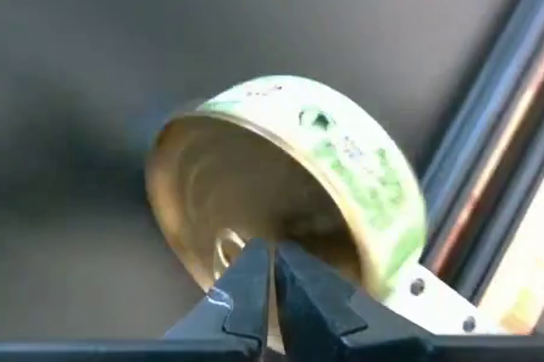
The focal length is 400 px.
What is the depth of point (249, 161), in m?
0.10
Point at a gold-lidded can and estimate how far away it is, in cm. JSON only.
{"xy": [276, 167], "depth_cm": 9.5}
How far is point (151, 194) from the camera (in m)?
0.12
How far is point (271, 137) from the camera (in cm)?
9.0
